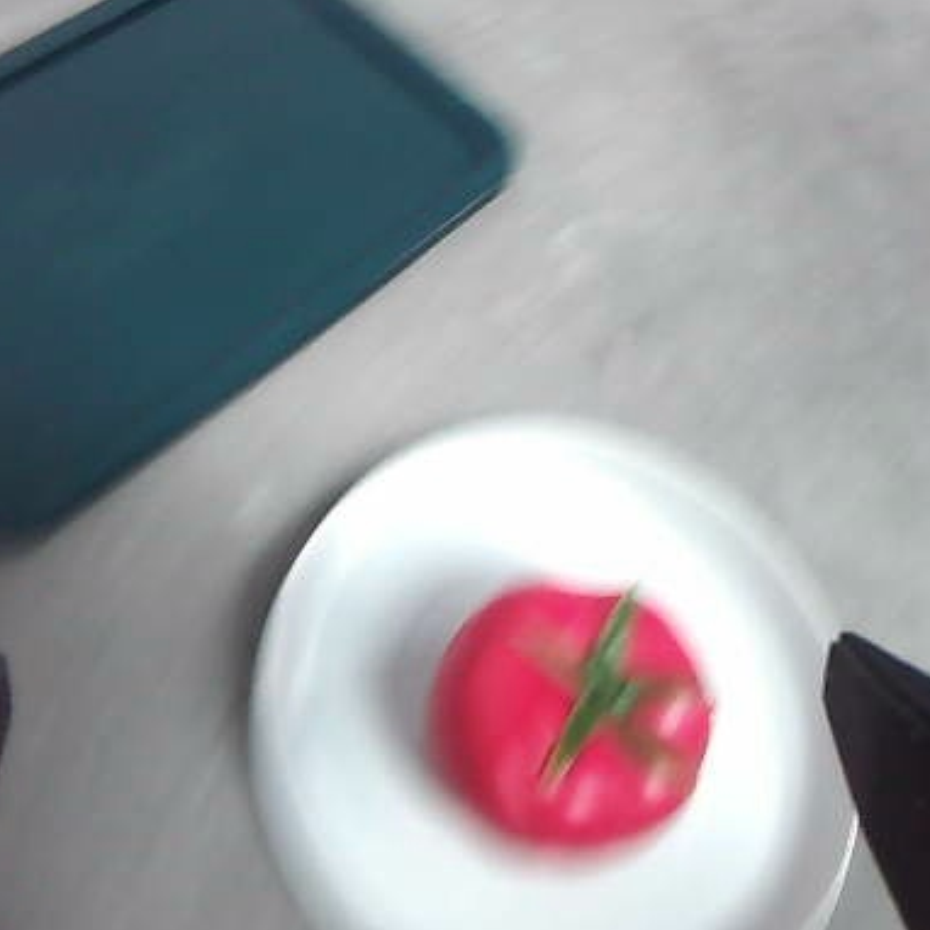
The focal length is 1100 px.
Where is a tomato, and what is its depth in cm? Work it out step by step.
Location: (568, 702)
Edge pixels: (429, 715), (709, 715)
Span in pixels = 709 - 429 = 280 px
Actual span ~ 7.5 cm
Distance from the camera = focal length * actual span / span in pixels = 1100 * 7.5 / 280 = 29.5 cm
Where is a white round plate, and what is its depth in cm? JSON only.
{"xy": [422, 902], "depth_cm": 31.5}
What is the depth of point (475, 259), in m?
0.431
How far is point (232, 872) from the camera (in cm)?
31.3
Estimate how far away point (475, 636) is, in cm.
30.1
